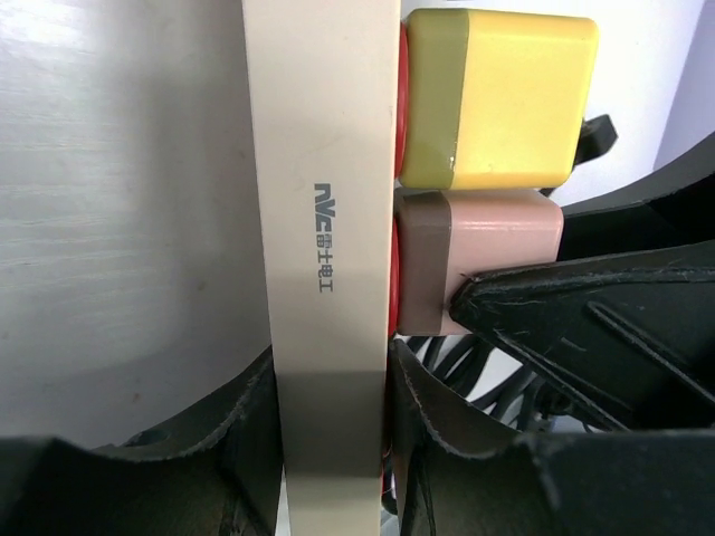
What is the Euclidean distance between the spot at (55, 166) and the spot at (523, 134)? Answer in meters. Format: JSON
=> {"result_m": 0.11}
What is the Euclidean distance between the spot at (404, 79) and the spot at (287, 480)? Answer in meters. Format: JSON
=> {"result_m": 0.11}
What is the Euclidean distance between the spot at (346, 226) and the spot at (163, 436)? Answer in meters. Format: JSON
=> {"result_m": 0.05}
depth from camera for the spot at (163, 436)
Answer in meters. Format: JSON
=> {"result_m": 0.07}
